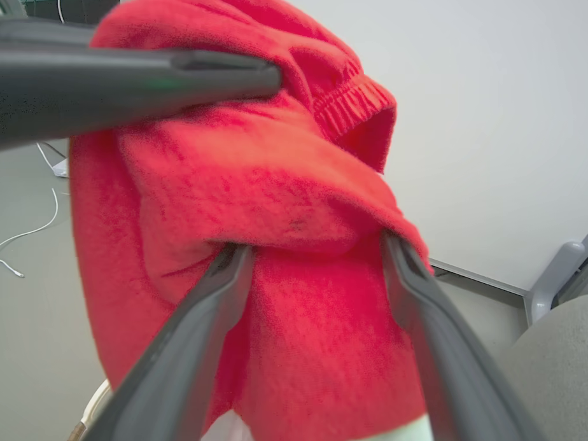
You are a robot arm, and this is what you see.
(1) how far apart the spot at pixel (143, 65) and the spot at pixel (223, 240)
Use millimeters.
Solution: Straight line: 47 millimeters.
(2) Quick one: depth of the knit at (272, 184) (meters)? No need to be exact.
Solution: Maybe 0.08 meters.
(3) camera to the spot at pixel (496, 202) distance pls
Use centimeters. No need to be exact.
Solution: The camera is 59 centimeters from the spot at pixel (496, 202).
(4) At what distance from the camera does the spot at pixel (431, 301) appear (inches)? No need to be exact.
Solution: Around 3 inches.
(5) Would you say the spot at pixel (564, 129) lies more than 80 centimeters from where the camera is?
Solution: no
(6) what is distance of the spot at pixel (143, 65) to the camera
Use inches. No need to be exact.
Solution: Looks like 3 inches.
